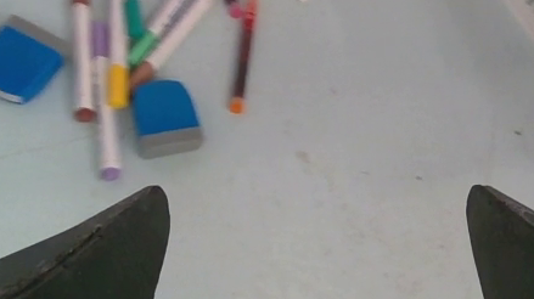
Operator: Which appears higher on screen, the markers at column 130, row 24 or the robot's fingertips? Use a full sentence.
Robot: In the 2D image, the markers at column 130, row 24 appears higher than the robot's fingertips.
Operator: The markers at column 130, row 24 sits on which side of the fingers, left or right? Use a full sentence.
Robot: To bring the tool in line with the markers at column 130, row 24, nudge it left.
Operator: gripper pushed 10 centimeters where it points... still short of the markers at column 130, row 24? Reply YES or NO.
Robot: YES.
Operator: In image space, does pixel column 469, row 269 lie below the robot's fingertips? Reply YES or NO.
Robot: YES.
